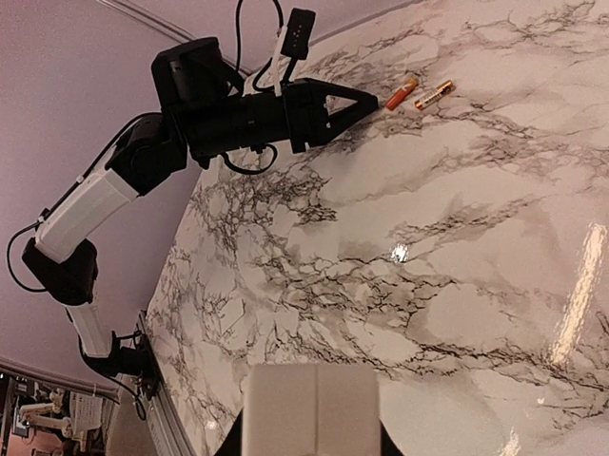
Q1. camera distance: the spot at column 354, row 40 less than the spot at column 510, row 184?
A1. No

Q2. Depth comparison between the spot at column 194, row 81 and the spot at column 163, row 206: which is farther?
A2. That's the spot at column 163, row 206.

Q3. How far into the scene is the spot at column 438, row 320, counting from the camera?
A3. It's 213 millimetres away.

